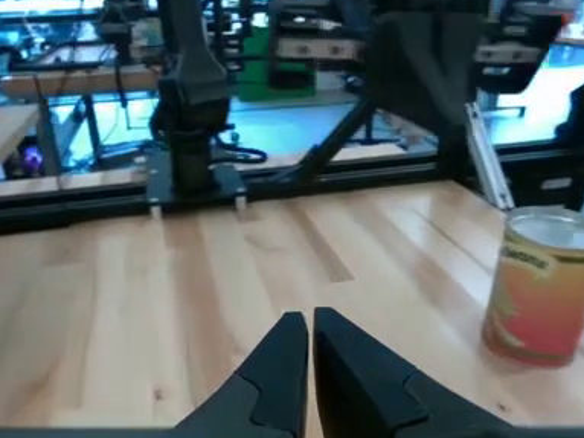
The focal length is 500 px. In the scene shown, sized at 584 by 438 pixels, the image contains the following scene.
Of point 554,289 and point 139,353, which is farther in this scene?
point 139,353

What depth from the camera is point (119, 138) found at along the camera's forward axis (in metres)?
2.820

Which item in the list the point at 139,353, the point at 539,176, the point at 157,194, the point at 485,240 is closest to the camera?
the point at 139,353

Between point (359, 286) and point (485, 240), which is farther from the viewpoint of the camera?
point (485, 240)

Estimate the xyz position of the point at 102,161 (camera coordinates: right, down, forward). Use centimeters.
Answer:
(-100.4, -30.6, 257.4)

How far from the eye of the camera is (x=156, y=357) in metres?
0.373

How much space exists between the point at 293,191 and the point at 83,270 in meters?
0.295

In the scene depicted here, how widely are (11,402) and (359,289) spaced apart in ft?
0.986

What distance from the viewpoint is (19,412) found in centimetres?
31.8

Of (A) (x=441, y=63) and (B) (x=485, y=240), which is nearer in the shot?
(A) (x=441, y=63)

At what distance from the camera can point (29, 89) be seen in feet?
5.285

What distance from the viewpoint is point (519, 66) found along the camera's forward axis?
34.6 centimetres

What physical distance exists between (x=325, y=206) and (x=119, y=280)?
0.919 feet

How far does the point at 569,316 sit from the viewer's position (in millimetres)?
349

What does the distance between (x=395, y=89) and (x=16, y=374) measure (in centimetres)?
33.6

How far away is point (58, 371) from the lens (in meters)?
0.356

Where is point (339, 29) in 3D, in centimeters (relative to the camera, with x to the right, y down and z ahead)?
(2.8, -11.4, 30.8)

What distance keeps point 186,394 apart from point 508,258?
0.247m

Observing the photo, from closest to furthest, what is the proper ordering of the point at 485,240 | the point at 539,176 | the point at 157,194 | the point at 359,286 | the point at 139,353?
1. the point at 139,353
2. the point at 359,286
3. the point at 485,240
4. the point at 157,194
5. the point at 539,176

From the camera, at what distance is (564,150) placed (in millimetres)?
779

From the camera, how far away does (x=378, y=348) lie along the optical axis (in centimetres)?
8.4

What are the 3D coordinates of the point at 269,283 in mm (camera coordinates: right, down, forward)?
(-23, 62, 473)

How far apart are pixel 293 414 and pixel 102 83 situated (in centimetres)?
182.7
